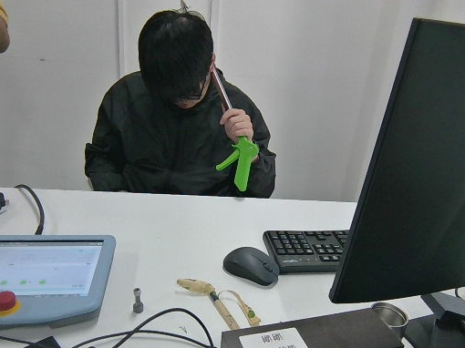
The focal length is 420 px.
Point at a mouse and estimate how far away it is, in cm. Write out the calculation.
Location: (246, 261)
Endpoints: (226, 255), (278, 273)
Span in the image = sqrt((278 - 226)**2 + (273 - 255)**2) = 55 px
True span ~ 10.3 cm
Depth = focal length * true span / span in the image = 420 * 10.3 / 55 = 78.7 cm
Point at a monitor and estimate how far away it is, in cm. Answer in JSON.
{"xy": [453, 179], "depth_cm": 45.0}
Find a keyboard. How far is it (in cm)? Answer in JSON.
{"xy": [299, 250], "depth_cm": 83.2}
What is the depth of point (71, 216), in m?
0.903
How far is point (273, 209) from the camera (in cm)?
102.5
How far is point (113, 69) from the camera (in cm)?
203.1
